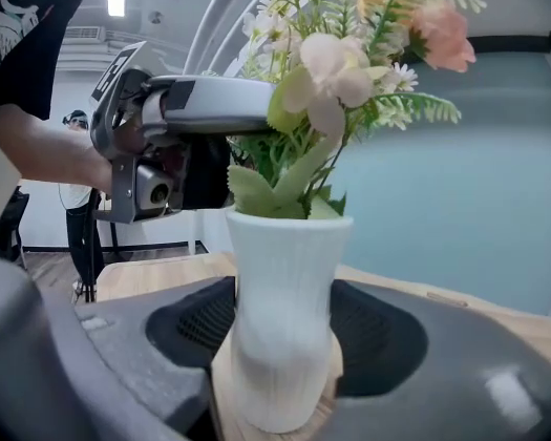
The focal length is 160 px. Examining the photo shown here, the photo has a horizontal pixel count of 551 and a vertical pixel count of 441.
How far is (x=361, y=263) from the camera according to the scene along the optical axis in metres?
0.849

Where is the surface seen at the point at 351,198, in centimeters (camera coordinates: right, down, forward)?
(44.7, -12.1, 87.8)

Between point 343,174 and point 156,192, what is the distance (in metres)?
0.980

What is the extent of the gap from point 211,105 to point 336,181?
39.07 inches

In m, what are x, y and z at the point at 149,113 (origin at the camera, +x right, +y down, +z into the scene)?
(-0.080, -0.064, 0.071)

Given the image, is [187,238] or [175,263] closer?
[175,263]

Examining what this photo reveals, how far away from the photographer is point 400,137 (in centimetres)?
60.8

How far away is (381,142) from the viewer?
0.690 metres

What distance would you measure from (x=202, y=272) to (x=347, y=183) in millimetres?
872

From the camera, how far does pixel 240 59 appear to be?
846mm

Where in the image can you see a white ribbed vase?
(282,306)

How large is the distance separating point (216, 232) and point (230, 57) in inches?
66.46

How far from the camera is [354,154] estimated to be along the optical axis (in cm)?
82.8

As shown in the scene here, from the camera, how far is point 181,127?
0.242 ft

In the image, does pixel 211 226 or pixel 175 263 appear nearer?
pixel 175 263

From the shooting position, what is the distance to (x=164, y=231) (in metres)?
2.304

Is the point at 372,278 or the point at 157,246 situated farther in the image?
the point at 157,246

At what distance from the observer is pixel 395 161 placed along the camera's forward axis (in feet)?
2.144
